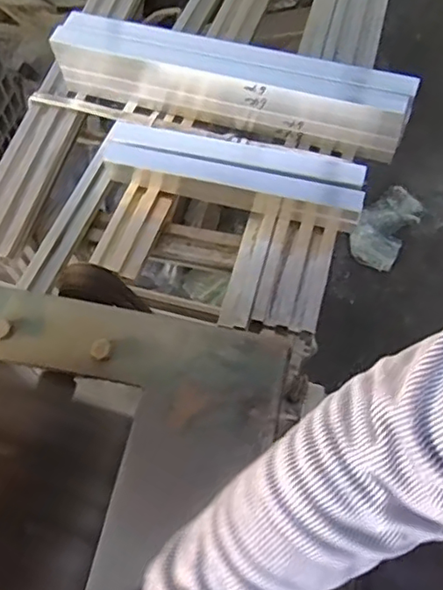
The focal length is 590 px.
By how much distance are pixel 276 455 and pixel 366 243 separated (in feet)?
4.154

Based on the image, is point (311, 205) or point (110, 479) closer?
point (110, 479)

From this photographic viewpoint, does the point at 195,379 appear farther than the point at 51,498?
Yes

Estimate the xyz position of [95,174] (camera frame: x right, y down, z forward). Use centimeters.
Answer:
(-21.5, -20.5, 99.7)

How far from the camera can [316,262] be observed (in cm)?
94.2

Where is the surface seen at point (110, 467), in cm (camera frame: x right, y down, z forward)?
(-12.2, 19.0, 64.3)

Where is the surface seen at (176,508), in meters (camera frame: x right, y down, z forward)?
(-0.047, 0.225, 0.619)

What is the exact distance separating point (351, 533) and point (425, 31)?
1.833 meters

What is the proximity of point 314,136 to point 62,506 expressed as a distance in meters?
0.721

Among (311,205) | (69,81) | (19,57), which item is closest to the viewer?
(311,205)

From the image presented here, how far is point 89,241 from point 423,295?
946 millimetres

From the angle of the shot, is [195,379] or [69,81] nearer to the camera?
[195,379]

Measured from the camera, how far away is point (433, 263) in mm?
1614

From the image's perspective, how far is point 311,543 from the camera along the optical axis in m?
0.376

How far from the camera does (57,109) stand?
1095mm

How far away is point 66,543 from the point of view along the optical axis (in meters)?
0.596

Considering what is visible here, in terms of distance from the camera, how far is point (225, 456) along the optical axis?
64.1 cm

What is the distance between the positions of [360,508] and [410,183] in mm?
1444

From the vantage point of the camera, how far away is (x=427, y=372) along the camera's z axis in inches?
12.77

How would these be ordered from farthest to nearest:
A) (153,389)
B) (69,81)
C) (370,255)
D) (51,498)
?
(370,255) > (69,81) > (153,389) > (51,498)

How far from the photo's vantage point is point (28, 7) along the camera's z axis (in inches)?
69.01

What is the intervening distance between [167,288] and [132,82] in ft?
1.921

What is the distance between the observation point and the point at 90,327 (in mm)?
698
